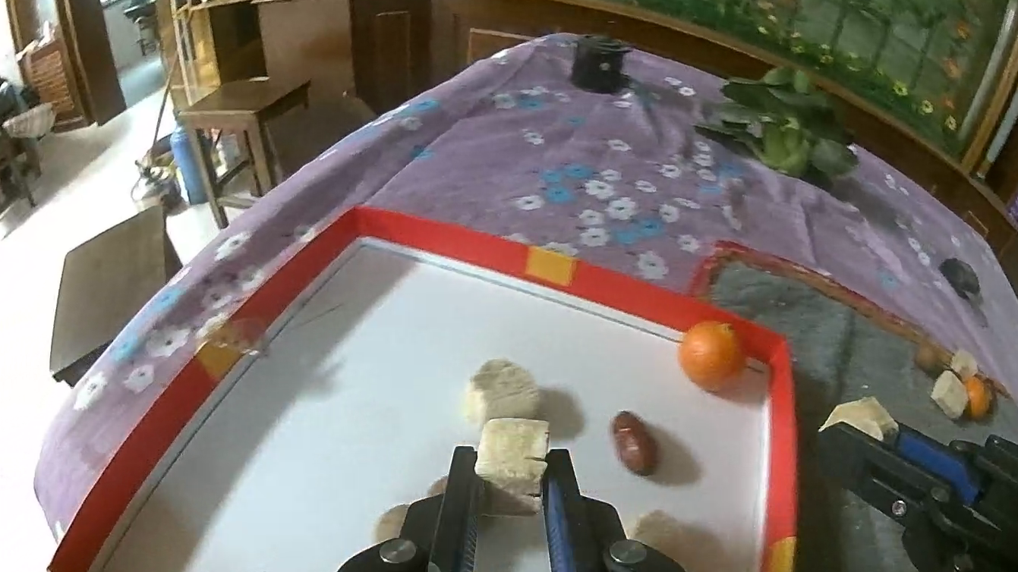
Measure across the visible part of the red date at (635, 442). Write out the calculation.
Real size ≈ 2.9 cm
Endpoints: (627, 411), (644, 477)
Size in pixels = √((644 − 627)² + (477 − 411)²) = 68 px
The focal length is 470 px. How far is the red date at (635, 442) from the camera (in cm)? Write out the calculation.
Distance = focal length × real size / size in pixels = 470 × 2.9 / 68 = 20.0 cm
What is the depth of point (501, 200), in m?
0.323
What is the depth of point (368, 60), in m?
1.232
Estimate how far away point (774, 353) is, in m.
0.221
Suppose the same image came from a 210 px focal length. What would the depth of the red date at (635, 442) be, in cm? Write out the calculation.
Distance = focal length × real size / size in pixels = 210 × 2.9 / 68 = 9.0 cm
